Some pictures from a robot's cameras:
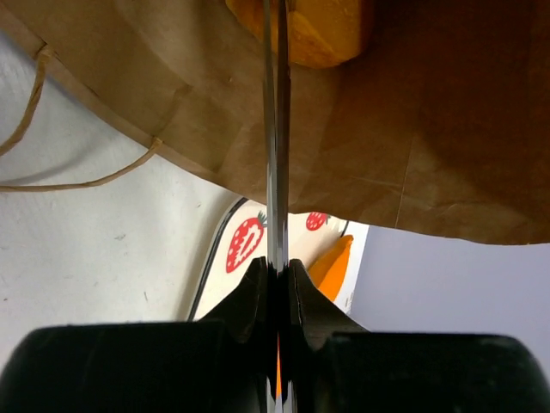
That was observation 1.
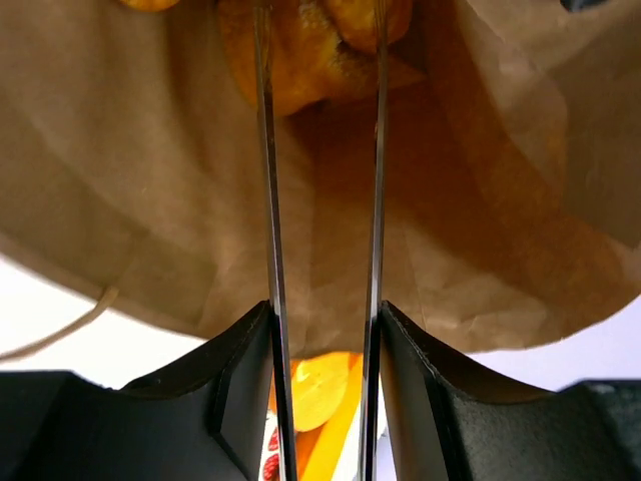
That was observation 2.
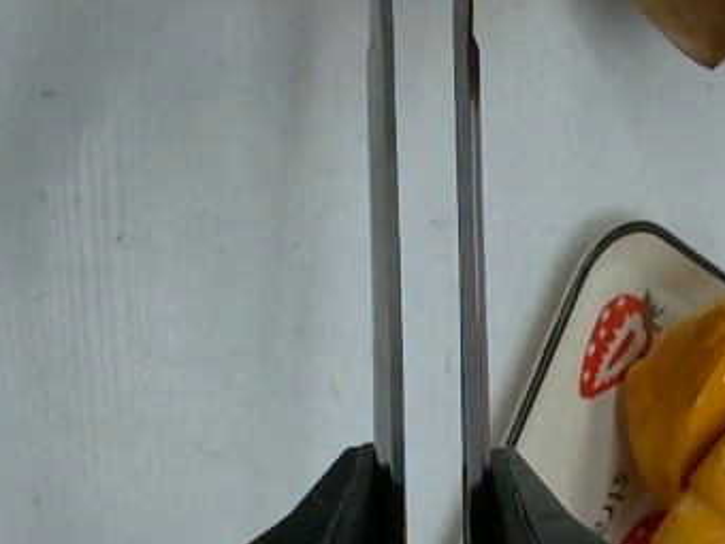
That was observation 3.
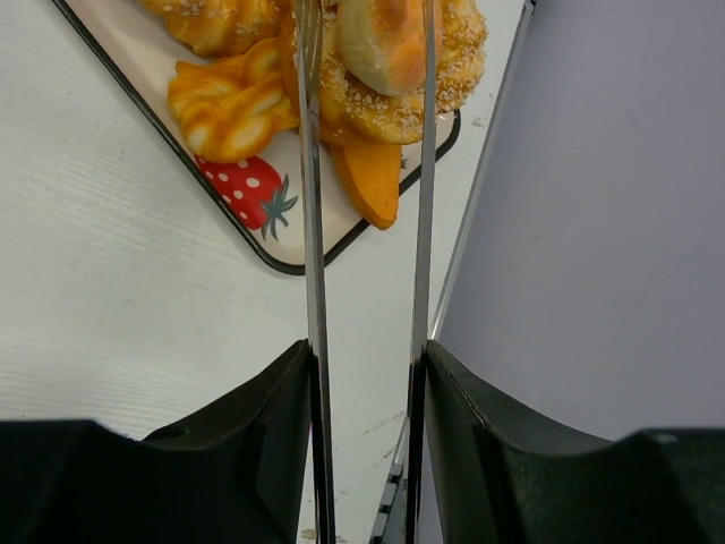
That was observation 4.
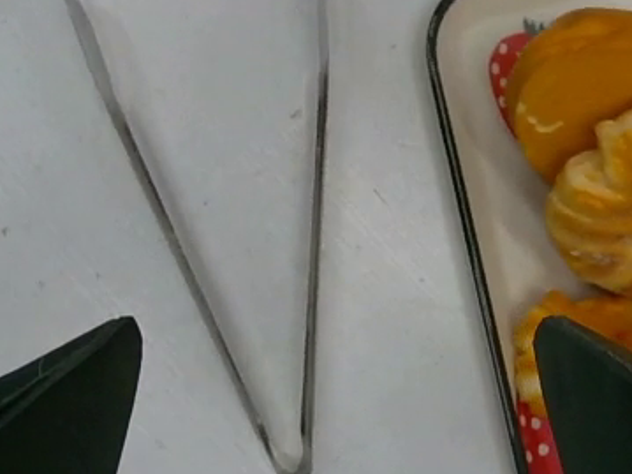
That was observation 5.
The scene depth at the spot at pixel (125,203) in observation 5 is 364 millimetres.
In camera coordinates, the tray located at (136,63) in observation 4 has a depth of 301 millimetres.
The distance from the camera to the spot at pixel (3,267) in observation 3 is 283 millimetres.
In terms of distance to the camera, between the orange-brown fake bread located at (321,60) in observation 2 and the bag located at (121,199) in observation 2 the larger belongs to the orange-brown fake bread.
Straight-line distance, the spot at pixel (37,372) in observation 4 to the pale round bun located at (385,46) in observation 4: 280 millimetres.
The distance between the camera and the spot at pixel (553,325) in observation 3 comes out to 395 millimetres.
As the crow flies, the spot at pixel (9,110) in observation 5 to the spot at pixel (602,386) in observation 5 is 328 millimetres.
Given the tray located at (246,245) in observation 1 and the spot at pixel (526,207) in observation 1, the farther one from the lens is the tray located at (246,245) in observation 1.
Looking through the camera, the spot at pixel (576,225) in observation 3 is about 404 millimetres away.
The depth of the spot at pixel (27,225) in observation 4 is 271 millimetres.
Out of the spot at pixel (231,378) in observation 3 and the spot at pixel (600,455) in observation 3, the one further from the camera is the spot at pixel (600,455) in observation 3.
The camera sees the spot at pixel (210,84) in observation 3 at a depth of 308 millimetres.
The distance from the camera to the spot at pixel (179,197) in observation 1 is 250 millimetres.
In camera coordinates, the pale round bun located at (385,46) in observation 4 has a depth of 211 millimetres.
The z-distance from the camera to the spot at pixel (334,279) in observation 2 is 212 millimetres.
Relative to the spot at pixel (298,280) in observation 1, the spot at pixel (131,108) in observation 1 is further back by 75 millimetres.
